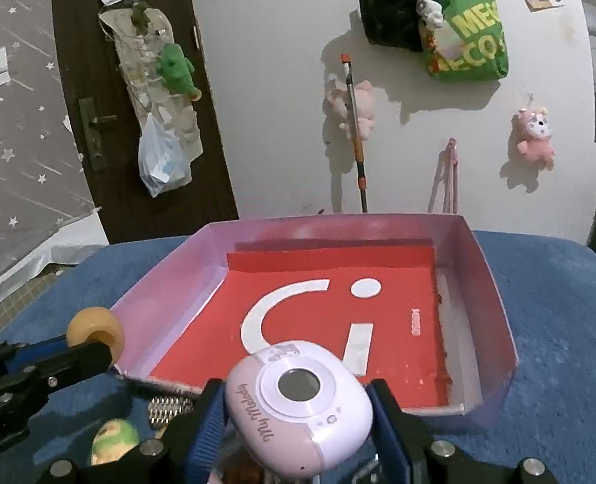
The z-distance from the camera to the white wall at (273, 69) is 1.326 meters.
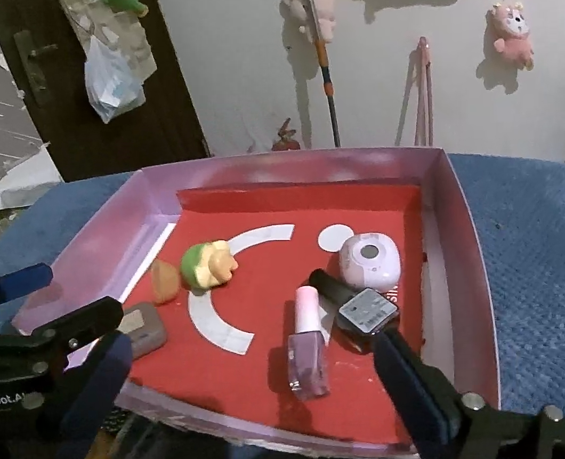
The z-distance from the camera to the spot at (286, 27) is 1.138 meters.
